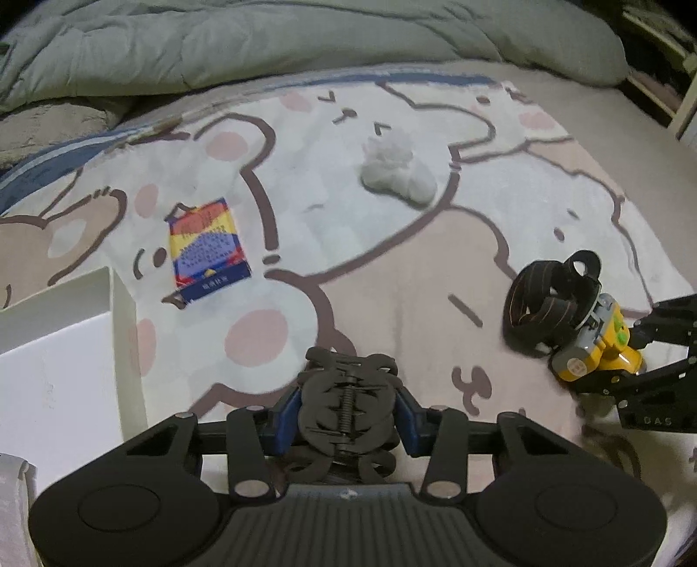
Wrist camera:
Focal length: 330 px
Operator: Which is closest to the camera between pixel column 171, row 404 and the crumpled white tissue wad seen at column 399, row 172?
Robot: Pixel column 171, row 404 is in front.
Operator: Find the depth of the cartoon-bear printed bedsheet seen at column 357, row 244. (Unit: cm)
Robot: I'd say 26.1 centimeters.
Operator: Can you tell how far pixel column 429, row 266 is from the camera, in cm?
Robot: Approximately 25.3 centimeters.
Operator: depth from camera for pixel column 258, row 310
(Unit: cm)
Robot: Roughly 23.2 centimeters from the viewpoint.
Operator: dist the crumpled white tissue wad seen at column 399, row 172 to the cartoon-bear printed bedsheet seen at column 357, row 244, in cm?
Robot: About 8.5 centimeters, straight-line.
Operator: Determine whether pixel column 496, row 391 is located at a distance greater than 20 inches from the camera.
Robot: nope
